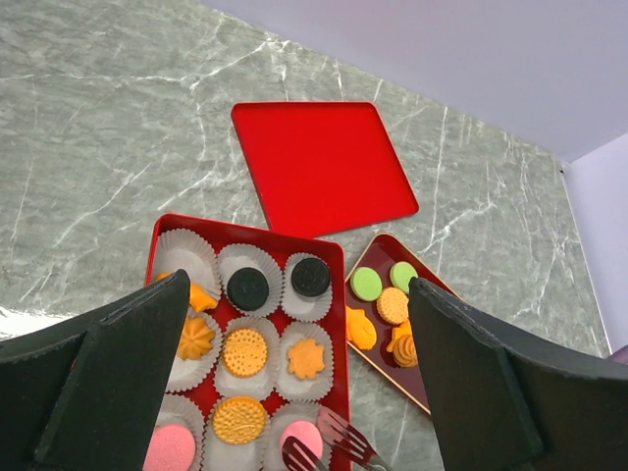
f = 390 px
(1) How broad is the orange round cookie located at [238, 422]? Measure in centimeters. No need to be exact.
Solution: 5cm.
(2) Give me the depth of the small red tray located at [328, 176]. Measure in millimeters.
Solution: 540mm.
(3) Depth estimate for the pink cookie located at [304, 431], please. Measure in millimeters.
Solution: 393mm.
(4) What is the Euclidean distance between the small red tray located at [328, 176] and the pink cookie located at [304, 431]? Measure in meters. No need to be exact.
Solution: 0.32m.
